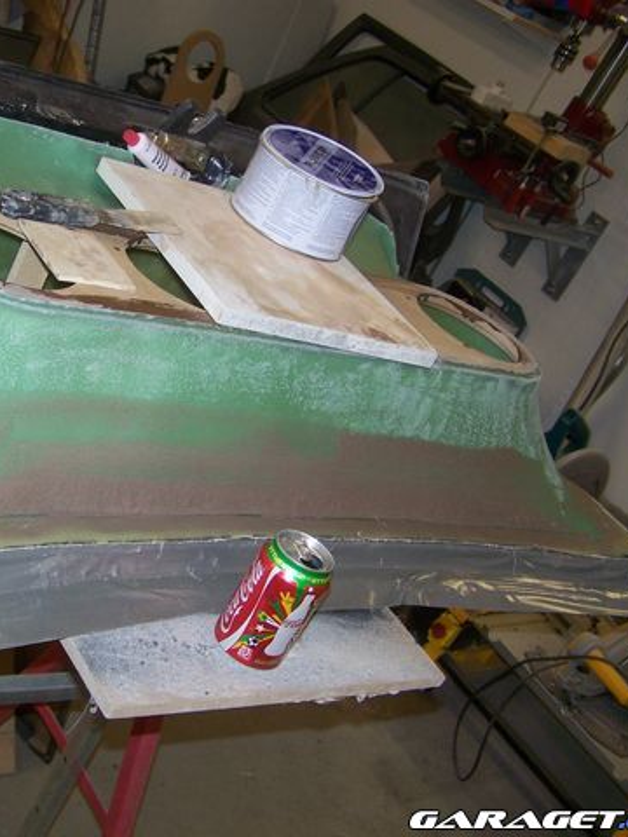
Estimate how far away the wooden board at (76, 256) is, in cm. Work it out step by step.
Opposite edges: (17, 223), (135, 290)
Actual size ≈ 12.0 cm
Size in the image = √((135 - 17)² + (290 - 223)²) = 136 px
Focal length ≈ 1220 px
Depth = focal length × actual size / size in the image = 1220 × 12.0 / 136 = 107.6 cm
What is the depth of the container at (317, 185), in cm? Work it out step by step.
Opposite edges: (248, 163), (361, 220)
Actual size ≈ 13.8 cm
Size in the image = √((361 - 248)² + (220 - 163)²) = 127 px
Depth = focal length × actual size / size in the image = 1220 × 13.8 / 127 = 132.6 cm
